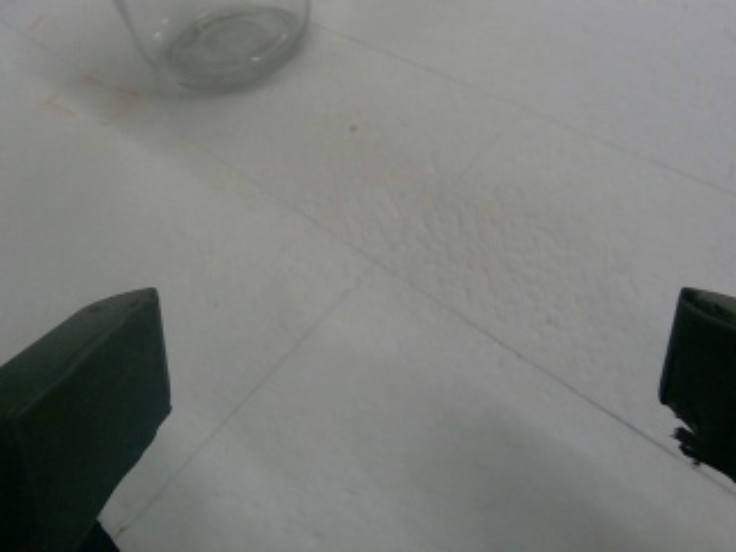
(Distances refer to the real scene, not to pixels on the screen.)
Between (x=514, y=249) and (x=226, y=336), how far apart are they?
98mm

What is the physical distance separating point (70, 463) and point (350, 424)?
86 mm

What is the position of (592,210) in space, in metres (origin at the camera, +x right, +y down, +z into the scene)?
(0.076, -0.022, 0.170)

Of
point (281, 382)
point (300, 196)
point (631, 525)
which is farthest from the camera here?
point (300, 196)

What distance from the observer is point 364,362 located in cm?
15.0

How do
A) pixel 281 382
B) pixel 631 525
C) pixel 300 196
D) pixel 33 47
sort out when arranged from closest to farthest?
pixel 631 525
pixel 281 382
pixel 300 196
pixel 33 47

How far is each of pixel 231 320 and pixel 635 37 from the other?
0.21 meters

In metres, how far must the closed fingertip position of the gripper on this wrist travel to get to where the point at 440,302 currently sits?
0.05

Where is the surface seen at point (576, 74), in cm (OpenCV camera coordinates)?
(8.7, -8.4, 20.7)

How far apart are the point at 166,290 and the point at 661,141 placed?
0.610ft

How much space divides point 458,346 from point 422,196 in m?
0.06

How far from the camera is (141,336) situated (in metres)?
0.08

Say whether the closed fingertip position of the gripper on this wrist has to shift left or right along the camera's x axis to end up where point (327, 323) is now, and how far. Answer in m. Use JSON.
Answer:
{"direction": "left", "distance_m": 0.021}

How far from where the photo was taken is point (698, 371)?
0.266ft

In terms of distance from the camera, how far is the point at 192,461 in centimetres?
14.0

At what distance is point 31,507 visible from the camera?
0.06 metres

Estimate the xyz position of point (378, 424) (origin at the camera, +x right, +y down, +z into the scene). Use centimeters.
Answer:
(0.3, 4.1, 14.0)

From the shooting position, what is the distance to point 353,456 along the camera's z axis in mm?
136

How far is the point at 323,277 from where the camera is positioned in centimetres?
16.7

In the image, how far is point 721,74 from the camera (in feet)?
0.65

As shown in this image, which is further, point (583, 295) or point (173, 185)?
point (173, 185)

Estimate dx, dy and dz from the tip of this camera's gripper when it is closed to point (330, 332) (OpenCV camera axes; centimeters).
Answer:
(-2.0, 1.1, 4.4)

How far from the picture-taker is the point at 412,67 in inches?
8.69

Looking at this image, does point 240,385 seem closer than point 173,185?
Yes

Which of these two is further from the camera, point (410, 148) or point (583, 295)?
point (410, 148)

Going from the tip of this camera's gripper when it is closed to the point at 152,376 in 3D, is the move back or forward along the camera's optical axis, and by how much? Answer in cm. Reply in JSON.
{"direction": "back", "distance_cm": 2.9}

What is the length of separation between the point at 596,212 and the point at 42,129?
0.24 m
